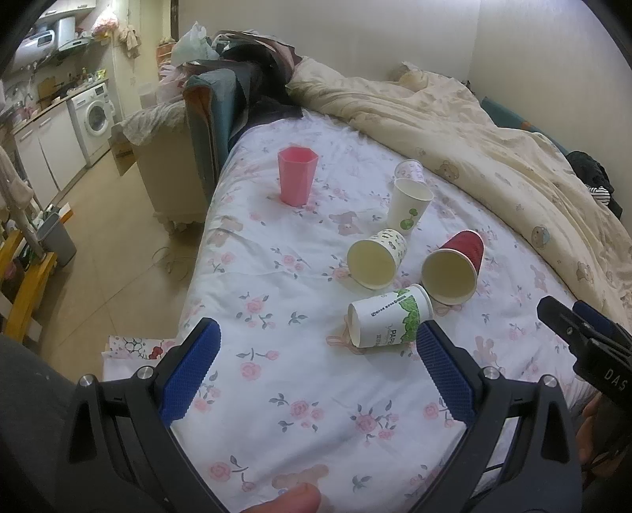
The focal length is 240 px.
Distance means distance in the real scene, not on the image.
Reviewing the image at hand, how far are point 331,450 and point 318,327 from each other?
5.58 inches

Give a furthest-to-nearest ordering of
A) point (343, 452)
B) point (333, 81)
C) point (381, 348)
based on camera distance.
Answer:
point (333, 81)
point (381, 348)
point (343, 452)

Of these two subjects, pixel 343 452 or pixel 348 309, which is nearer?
pixel 343 452

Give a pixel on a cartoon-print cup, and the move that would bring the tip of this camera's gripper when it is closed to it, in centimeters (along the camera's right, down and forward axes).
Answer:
(377, 258), offset (7.3, -2.9, 16.2)

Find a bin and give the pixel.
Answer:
(57, 238)

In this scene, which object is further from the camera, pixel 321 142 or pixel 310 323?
pixel 321 142

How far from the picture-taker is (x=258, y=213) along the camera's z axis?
1.263 feet

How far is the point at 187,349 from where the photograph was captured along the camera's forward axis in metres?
0.081

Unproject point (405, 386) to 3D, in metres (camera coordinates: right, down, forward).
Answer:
(0.099, 0.149, 0.232)

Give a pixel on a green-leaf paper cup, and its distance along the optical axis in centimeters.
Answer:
[388,322], 23.3 centimeters

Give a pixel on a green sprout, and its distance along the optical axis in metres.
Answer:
(407, 224), 0.385 metres

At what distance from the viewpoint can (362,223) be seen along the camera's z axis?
1.356ft

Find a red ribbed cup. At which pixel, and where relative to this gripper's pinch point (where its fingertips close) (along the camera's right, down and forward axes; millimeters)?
[454,268], offset (182, -14, 158)

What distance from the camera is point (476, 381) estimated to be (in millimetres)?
61

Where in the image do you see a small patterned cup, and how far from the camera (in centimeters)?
(409,170), 47.4 centimeters

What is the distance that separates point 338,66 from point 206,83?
120.1 cm

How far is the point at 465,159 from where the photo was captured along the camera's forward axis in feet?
1.641

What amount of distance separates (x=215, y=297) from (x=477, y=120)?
1260 millimetres

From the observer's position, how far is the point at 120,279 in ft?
2.614

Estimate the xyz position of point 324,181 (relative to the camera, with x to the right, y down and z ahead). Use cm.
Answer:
(1.3, -14.5, 48.0)

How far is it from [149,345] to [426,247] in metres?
0.677

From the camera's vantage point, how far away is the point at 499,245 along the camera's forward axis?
1.296ft

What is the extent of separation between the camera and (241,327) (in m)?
0.255
